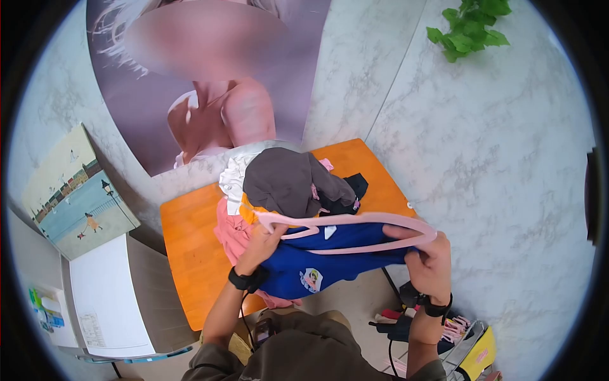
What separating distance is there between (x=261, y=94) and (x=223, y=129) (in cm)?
18.4

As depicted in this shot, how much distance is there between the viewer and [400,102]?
0.83 metres

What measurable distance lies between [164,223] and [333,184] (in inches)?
30.25

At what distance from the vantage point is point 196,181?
78.3 cm

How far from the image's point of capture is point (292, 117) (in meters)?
0.71

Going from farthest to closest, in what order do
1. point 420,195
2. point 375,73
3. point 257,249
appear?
1. point 420,195
2. point 375,73
3. point 257,249

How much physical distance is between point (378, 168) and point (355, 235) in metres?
0.91

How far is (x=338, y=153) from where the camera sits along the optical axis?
41.69 inches

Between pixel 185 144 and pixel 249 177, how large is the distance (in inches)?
11.13

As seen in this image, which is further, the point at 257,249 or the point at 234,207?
the point at 234,207

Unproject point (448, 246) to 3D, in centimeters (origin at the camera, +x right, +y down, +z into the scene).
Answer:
(16.0, 5.6, 16.8)

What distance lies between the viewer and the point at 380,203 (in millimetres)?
905

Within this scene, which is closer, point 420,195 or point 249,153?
point 249,153

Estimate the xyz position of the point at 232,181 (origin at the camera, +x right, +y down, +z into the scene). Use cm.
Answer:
(-29.7, -6.1, 77.1)

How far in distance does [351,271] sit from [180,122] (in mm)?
651

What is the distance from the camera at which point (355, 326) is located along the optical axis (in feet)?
3.98

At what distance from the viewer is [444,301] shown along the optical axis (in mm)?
195

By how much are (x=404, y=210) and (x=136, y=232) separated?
4.812 ft

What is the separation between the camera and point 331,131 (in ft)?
3.16

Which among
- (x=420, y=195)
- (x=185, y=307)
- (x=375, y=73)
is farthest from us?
(x=420, y=195)

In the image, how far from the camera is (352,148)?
1118 mm

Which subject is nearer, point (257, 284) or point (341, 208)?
point (257, 284)

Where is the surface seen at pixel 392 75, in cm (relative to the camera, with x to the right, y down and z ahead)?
(43.9, -60.1, 76.2)
